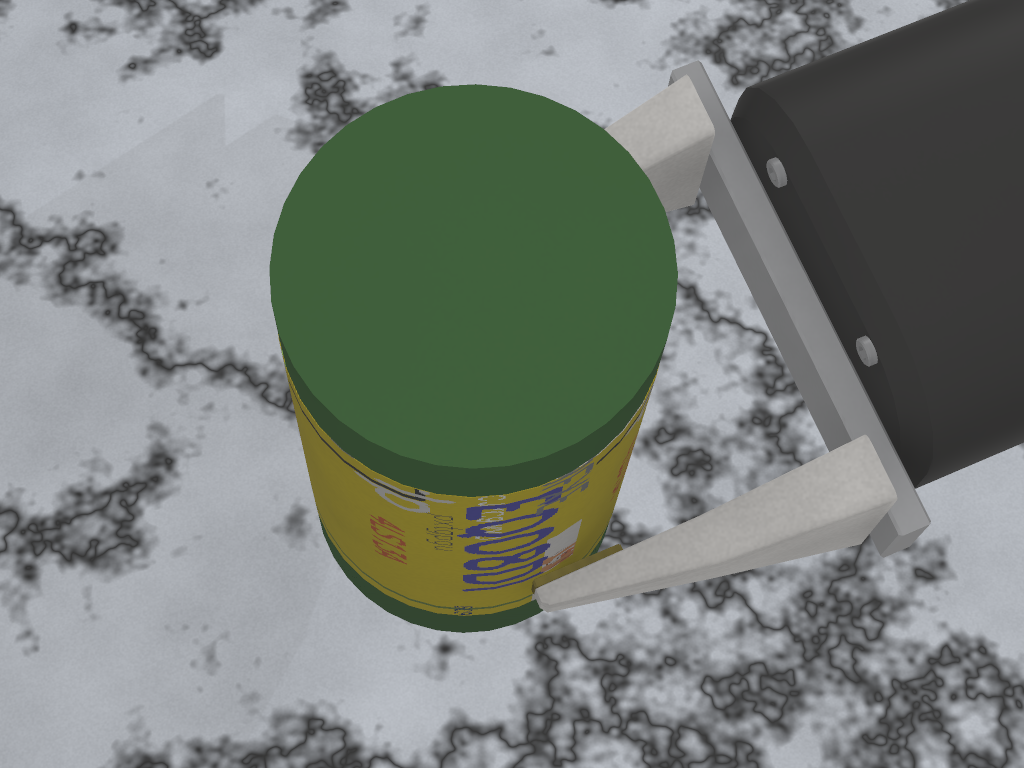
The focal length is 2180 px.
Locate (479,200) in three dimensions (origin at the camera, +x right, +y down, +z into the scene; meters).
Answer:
(-0.004, -0.025, 0.293)

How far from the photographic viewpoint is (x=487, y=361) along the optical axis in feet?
0.940

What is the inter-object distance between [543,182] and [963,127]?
9.7 centimetres

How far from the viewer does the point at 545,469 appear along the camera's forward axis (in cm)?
29.0

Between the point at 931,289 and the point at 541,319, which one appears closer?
the point at 541,319

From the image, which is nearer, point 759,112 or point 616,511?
point 759,112

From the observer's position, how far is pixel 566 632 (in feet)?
1.833

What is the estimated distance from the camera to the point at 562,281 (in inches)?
11.42

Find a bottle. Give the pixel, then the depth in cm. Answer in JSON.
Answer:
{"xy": [469, 343], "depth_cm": 28.7}

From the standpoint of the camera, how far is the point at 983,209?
0.355 m

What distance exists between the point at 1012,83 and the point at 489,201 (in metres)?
0.113

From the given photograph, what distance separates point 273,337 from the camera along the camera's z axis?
60.9 cm

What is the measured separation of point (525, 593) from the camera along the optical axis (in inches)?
14.46

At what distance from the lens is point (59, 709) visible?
54.7 centimetres

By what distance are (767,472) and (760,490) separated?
0.755ft

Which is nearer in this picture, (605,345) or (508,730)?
(605,345)

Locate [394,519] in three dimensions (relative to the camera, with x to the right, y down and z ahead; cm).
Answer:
(-1.7, 2.0, 31.8)

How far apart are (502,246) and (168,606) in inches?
11.63
